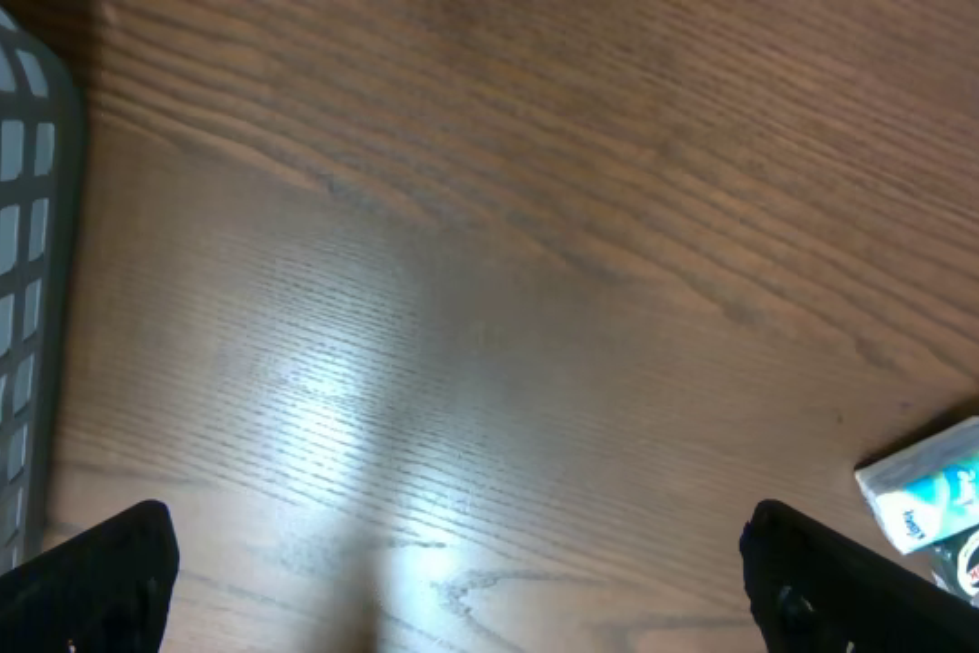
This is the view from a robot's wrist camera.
Q: What lateral offset separates the green packet at (947, 483) from the gripper's fingertips? Use cm. Reply in plain English.
A: I'd say 27.6 centimetres to the right.
Q: How far must I push the gripper forward so the fingertips line up with the green packet at (947, 483)? Use cm. Reply in plain English.
A: 18.4 centimetres ahead.
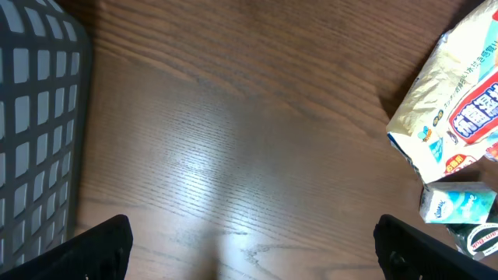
Q: What lateral offset separates the dark green packet from the gripper's fingertips? Use cm. Reply in plain English.
A: I'd say 31.2 centimetres to the right.
Q: How far must I push the gripper forward so the fingertips line up with the dark green packet? Use cm. Reply in plain English.
A: 18.1 centimetres ahead.
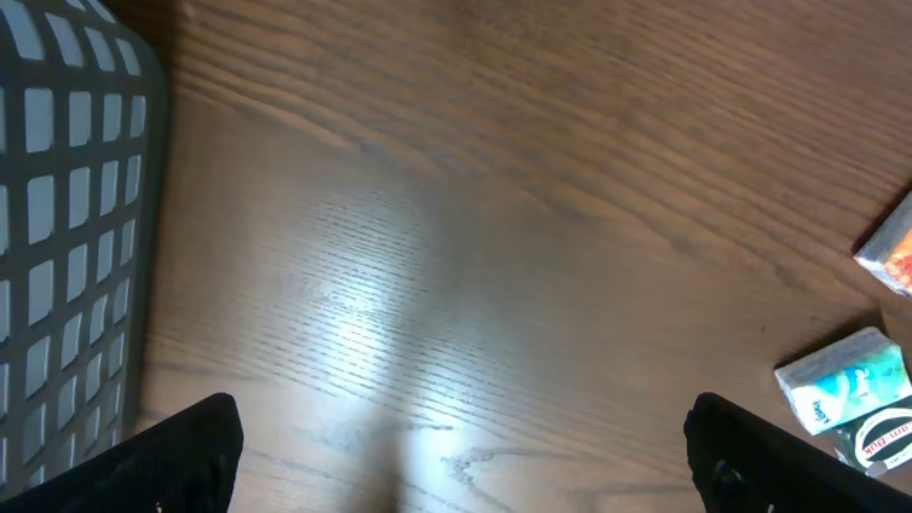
Q: What lateral offset separates the dark green packet from the gripper's fingertips? Use cm. Reply in plain English.
A: I'd say 31.4 centimetres to the right.
Q: How far must I push the gripper forward so the fingertips line up with the dark green packet? Use cm. Reply in plain English.
A: 18.1 centimetres ahead.
